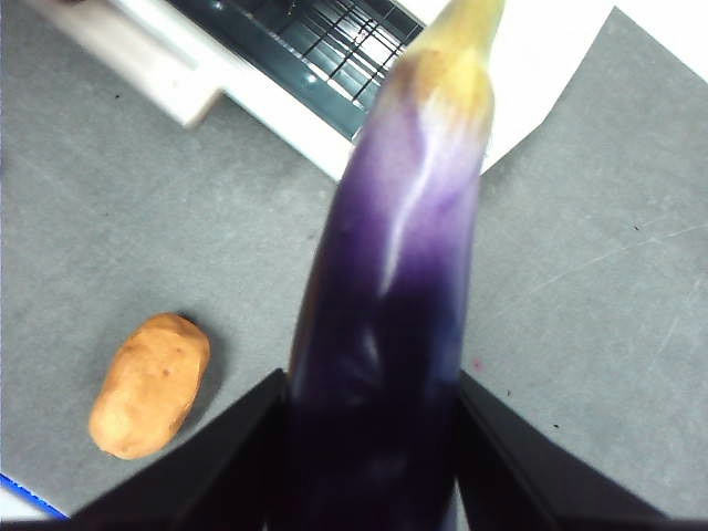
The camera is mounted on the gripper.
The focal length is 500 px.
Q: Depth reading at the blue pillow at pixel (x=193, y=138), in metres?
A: no blue pillow visible
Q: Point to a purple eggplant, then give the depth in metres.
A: (x=388, y=309), 0.089m
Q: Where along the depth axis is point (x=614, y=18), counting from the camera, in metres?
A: 0.644m
